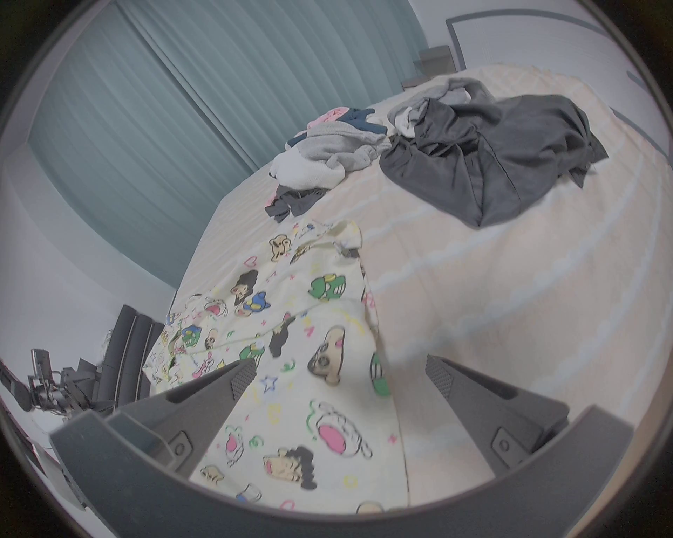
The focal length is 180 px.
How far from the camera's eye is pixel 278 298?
0.238 meters

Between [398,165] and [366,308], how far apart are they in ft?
0.912

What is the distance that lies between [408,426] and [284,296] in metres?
0.197

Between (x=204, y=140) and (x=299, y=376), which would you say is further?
(x=204, y=140)

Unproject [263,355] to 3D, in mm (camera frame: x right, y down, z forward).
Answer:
(-88, 104, 197)

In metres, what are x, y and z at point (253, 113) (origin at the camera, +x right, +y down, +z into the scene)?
(-0.560, -1.059, 0.926)

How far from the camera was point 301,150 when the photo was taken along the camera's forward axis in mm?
326

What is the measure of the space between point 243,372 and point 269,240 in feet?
0.820

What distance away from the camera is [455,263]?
16.3 centimetres

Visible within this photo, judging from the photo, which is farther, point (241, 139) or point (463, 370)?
point (241, 139)

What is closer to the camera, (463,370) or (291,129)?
(463,370)

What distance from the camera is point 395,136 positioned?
1.134ft

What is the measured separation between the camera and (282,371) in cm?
17.1

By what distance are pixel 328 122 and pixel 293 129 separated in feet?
3.415

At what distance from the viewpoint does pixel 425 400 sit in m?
0.112

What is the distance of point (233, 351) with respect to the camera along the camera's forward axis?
223 millimetres

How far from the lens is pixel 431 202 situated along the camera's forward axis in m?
0.219

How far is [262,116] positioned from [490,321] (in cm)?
151.5

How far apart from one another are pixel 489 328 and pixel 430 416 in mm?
85

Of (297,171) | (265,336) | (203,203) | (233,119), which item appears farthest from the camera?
(203,203)

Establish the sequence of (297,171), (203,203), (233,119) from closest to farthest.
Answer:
(297,171) < (233,119) < (203,203)

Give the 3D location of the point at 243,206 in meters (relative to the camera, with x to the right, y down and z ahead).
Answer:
(-0.374, -0.254, 0.660)

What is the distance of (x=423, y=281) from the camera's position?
17.1cm
